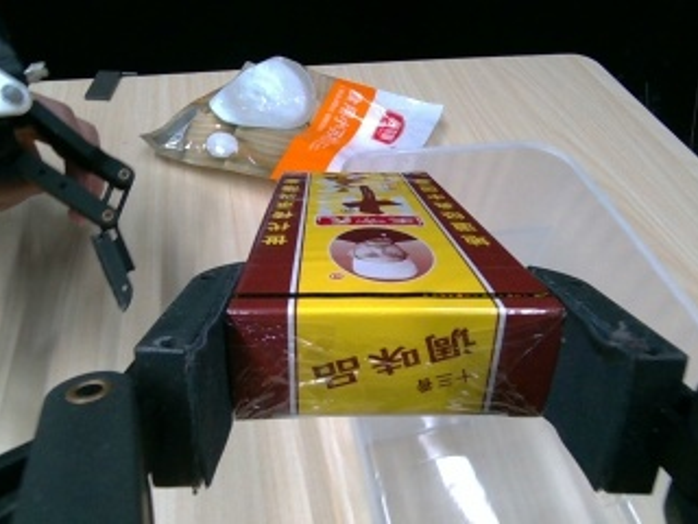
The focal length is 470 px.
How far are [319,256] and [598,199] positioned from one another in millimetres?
204

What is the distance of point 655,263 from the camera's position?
0.219m

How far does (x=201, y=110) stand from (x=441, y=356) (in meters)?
0.354

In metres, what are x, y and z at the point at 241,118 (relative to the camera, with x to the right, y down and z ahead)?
(-0.085, -0.113, 0.371)

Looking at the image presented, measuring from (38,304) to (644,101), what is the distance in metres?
1.405

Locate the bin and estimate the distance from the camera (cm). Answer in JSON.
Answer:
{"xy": [574, 219], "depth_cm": 26.2}

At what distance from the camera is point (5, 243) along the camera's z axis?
12.09 inches

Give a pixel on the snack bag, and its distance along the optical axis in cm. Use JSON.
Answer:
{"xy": [302, 116], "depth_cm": 38.9}

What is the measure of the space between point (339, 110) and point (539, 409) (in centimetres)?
35.1

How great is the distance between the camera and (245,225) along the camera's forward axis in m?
0.334

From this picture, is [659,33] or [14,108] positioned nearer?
[14,108]

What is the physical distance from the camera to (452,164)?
0.863ft

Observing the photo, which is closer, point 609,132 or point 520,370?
point 520,370

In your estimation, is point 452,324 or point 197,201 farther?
point 197,201

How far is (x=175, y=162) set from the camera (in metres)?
0.368

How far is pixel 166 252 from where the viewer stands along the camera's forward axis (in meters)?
0.314

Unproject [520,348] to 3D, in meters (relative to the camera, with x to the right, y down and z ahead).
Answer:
(0.029, 0.014, 0.080)

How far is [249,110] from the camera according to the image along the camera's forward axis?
1.244 feet

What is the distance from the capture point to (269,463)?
9.29 inches
